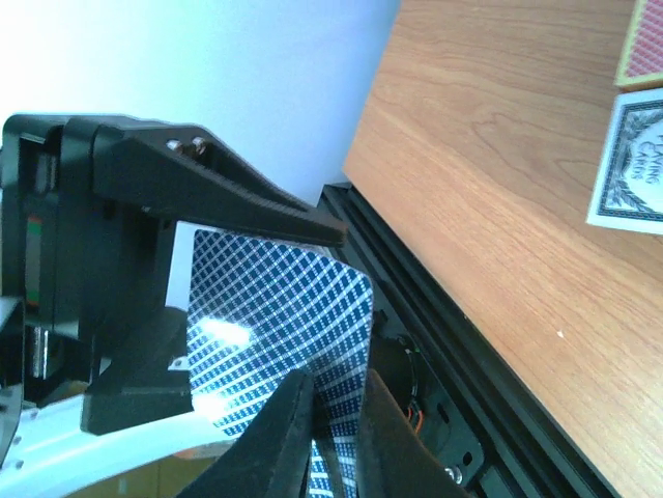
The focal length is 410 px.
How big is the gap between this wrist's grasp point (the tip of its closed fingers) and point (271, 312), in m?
0.02

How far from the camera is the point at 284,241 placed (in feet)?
0.44

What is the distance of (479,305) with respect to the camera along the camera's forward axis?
0.28 m

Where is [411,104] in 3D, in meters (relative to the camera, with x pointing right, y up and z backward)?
(0.076, 0.138, -0.388)

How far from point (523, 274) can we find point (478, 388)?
9.1 cm

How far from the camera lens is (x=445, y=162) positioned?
0.33 m

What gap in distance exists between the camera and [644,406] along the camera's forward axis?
187mm

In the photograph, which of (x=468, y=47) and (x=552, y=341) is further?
(x=468, y=47)

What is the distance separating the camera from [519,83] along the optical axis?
0.898 ft

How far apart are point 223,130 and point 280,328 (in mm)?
448

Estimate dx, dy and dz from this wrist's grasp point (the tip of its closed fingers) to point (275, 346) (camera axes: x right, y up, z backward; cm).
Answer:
(-1.5, 1.0, -0.5)

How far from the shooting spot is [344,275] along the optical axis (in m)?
0.09

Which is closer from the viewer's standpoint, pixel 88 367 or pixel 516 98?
pixel 88 367

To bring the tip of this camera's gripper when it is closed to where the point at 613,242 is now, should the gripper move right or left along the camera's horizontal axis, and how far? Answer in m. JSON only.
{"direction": "right", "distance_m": 0.144}

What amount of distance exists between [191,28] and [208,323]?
16.69 inches

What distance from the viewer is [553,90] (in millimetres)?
249

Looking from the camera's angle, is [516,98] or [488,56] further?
[488,56]

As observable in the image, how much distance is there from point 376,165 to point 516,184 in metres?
0.19

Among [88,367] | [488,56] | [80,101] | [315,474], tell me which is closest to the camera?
[315,474]

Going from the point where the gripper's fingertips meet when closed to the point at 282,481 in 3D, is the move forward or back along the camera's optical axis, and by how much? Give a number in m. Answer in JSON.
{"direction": "back", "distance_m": 0.040}

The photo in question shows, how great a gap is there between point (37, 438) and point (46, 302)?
9.36 inches

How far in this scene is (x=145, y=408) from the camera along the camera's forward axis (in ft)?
0.46

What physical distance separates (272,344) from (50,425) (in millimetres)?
296

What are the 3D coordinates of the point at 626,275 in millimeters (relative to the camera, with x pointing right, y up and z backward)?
(147, -13, -200)

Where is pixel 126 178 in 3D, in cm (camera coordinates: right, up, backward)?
(-5.8, 2.0, -11.4)

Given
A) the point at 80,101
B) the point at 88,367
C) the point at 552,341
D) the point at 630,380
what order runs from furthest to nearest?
the point at 80,101, the point at 552,341, the point at 630,380, the point at 88,367

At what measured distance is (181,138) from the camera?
13.5 cm
